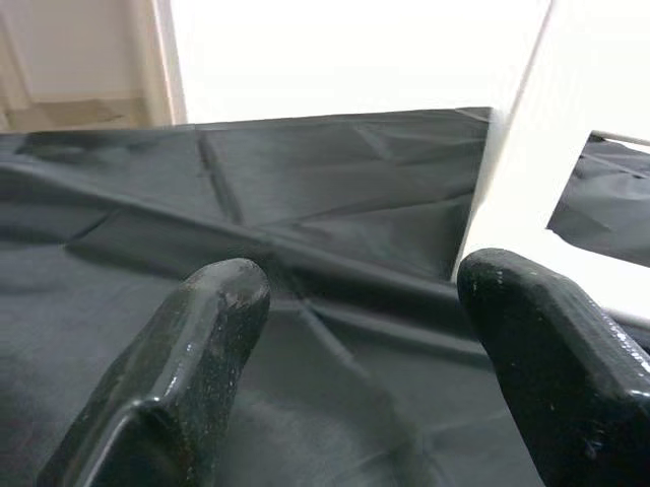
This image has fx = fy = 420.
**Give me the range from the camera to point column 541, row 164. A rough figure will do.**
approximately 23 centimeters

**Which is closest to the camera between point column 85, row 305 and point column 433, row 436?**
point column 433, row 436

**Kindly provide the distance between point column 395, row 215 and point column 85, row 305. A rough figure will do.**
approximately 22 centimeters

**How far off is point column 77, row 303 from whoever took this picture? A rough figure will do.**
approximately 23 centimeters

